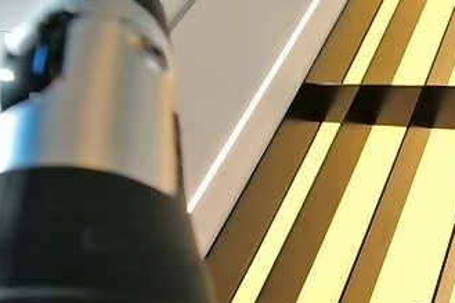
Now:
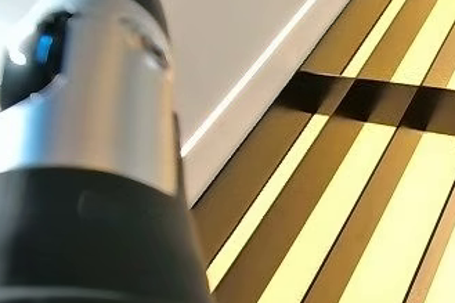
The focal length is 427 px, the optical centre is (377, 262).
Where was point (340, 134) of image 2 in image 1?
[352, 139]
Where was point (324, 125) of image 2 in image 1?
[336, 132]
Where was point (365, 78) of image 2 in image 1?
[369, 83]
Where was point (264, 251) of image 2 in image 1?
[293, 262]
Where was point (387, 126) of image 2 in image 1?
[396, 127]
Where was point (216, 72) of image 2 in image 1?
[230, 98]
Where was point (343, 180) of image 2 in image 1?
[359, 185]
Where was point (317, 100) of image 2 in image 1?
[324, 109]
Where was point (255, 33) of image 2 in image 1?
[261, 54]
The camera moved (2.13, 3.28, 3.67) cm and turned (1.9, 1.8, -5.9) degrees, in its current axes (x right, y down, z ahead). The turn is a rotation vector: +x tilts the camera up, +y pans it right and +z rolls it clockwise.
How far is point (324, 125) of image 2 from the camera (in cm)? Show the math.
Match in image 1: (336, 132)
Lens distortion: small
Without the rotation = (336, 132) rotated by (-1.9, -1.8, 5.9) degrees = (336, 143)
Shift in y = 143 - 125 = 18 px
Pixels from centre = 143 - 262 = -119 px
Depth = (focal length * move down - pixels from centre * move ahead) / shift = (427 * 3.28 - (-119) * 3.67) / 18 = (1400.56 - (-436.73)) / 18 = 1837.29 / 18 = 102.1 cm
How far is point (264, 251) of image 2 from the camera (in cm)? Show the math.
Match in image 1: (293, 262)
Lens distortion: small
Without the rotation = (293, 262) rotated by (-1.9, -1.8, 5.9) degrees = (279, 267)
Shift in y = 267 - 251 = 16 px
Pixels from centre = 267 - 262 = 5 px
Depth = (focal length * move down - pixels from centre * move ahead) / shift = (427 * 3.28 - 5 * 3.67) / 16 = (1400.56 - 18.35) / 16 = 1382.21 / 16 = 86.4 cm
